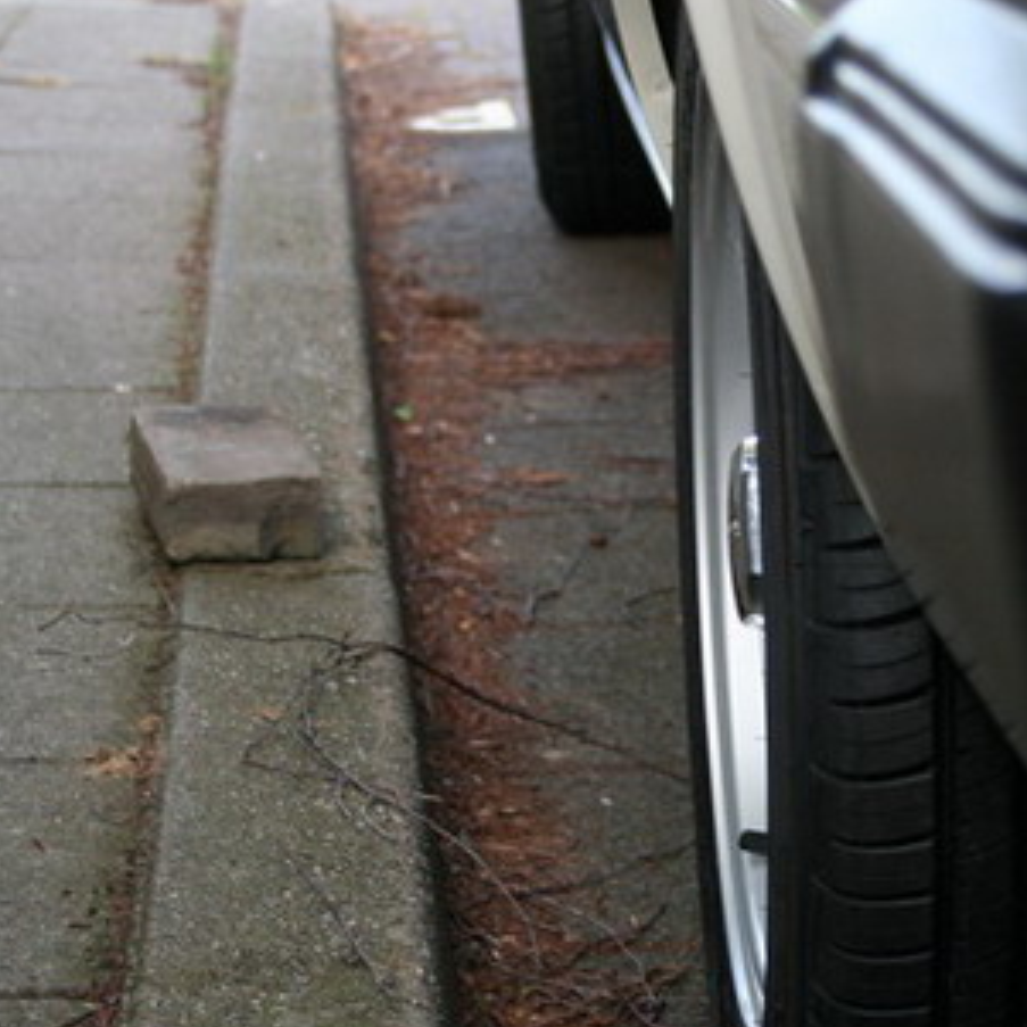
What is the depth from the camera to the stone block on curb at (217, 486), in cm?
331.6
